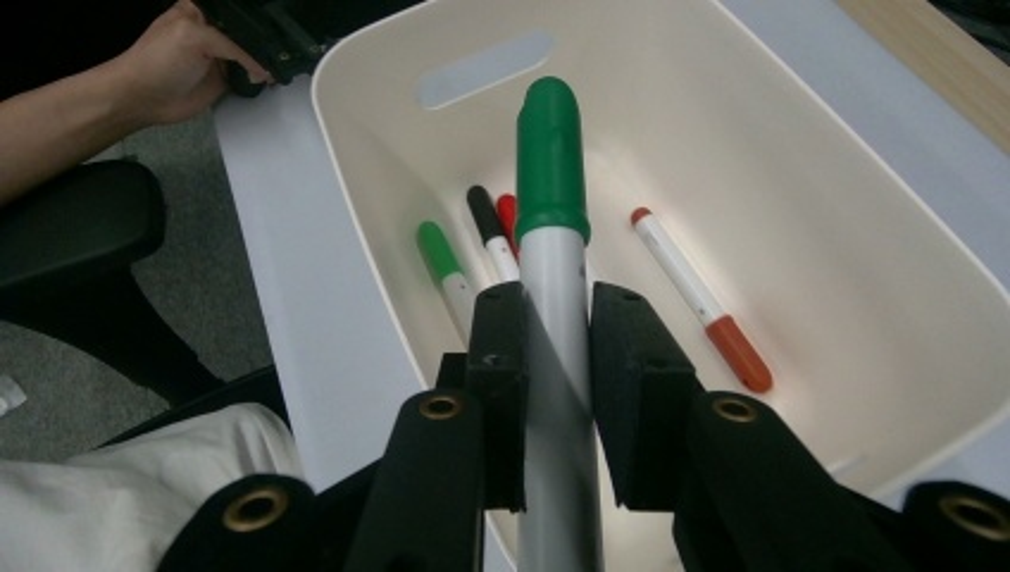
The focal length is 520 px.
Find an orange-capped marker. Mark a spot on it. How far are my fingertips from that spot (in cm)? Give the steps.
Where the fingertips would meet: pixel (545, 316), depth ≈ 11.2 cm
Orange-capped marker: pixel (725, 332), depth ≈ 29.5 cm
Forward = object depth − fingertip depth = 29.5 − 11.2 = 18.3 cm
Right of the fingertips ≈ 11.7 cm
Down from the fingertips ≈ 2.0 cm
Distance = √(forward² + right² + down²) = √(18.3² + 11.7² + 2.0²) = 21.8 cm
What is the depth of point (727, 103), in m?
0.250
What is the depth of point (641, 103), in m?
0.315
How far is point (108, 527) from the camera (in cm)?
32.7
